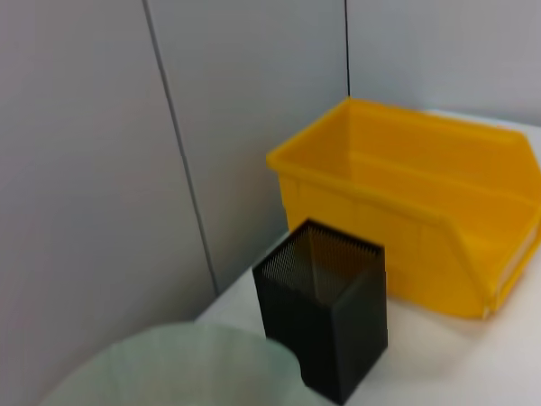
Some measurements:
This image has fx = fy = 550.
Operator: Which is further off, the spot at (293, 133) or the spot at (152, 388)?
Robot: The spot at (293, 133).
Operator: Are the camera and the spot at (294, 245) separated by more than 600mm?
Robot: No.
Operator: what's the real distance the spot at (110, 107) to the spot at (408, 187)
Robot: 313mm.
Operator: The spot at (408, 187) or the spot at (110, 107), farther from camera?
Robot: The spot at (408, 187).
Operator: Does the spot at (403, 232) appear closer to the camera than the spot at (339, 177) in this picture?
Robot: Yes.
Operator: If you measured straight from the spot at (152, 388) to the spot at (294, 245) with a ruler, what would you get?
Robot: 157mm.
